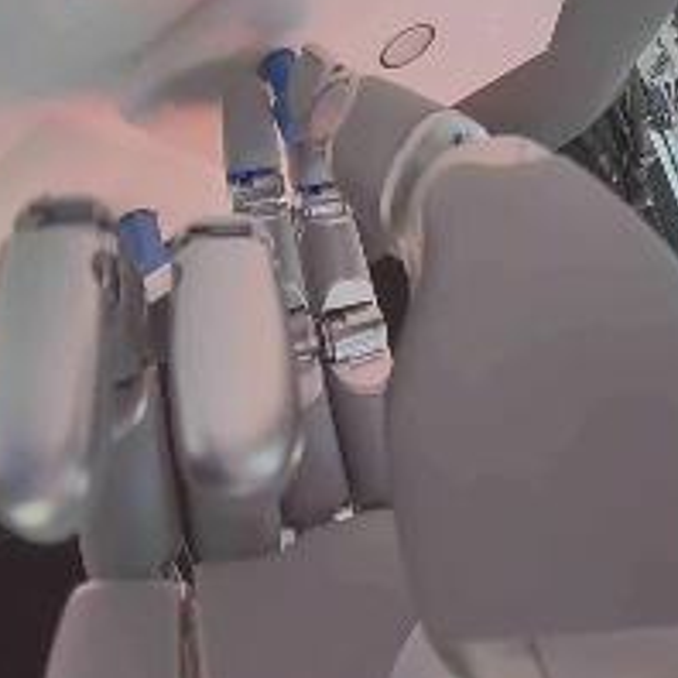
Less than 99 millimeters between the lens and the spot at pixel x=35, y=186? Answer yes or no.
No.
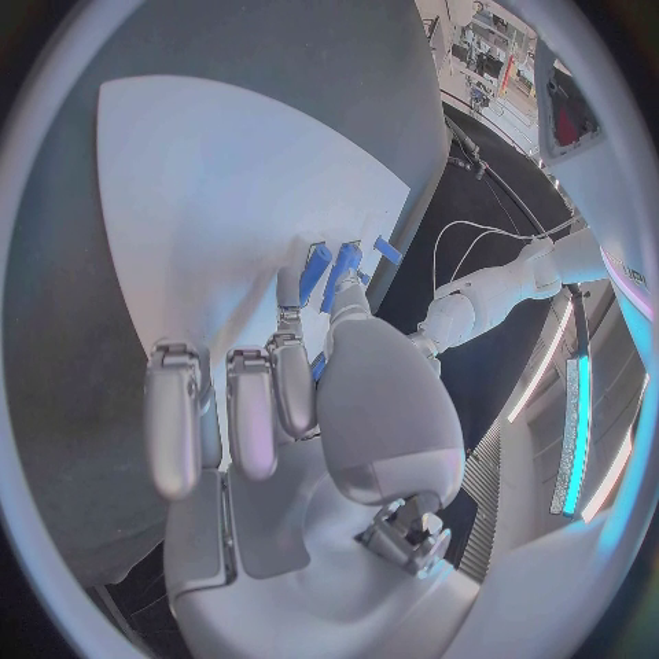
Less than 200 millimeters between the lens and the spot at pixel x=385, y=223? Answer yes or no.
No.
